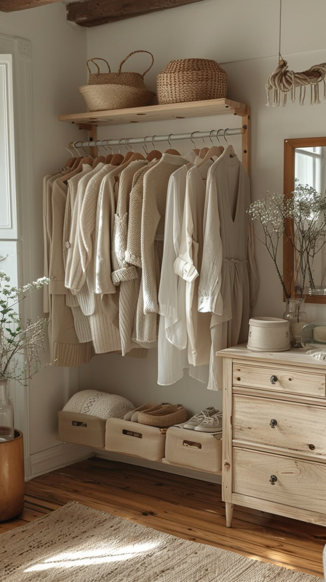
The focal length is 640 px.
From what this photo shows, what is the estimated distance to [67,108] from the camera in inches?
149

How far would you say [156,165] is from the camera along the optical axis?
3211mm

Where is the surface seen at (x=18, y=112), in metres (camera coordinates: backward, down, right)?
(-3.43, -0.96, -0.78)

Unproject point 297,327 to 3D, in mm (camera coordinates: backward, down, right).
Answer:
(-3045, 176, 644)

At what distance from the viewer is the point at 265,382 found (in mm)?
2836

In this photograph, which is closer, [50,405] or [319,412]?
[319,412]

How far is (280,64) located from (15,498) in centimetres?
232

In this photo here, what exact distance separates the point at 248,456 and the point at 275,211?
1157mm

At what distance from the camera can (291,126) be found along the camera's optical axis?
10.5 ft

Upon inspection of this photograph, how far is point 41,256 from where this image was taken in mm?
3611

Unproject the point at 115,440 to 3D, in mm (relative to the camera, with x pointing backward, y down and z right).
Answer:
(-3496, 821, -259)

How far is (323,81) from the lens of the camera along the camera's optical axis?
9.35 ft

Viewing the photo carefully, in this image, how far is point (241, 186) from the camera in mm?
3191

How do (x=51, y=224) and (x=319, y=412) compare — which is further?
(x=51, y=224)

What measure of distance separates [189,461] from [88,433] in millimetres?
683

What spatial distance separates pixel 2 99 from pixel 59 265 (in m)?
0.93

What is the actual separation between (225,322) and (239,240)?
427mm

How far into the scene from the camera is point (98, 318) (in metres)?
3.42

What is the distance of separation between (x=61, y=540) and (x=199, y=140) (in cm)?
215

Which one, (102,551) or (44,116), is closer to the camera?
(102,551)

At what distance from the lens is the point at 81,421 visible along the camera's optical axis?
11.9 ft
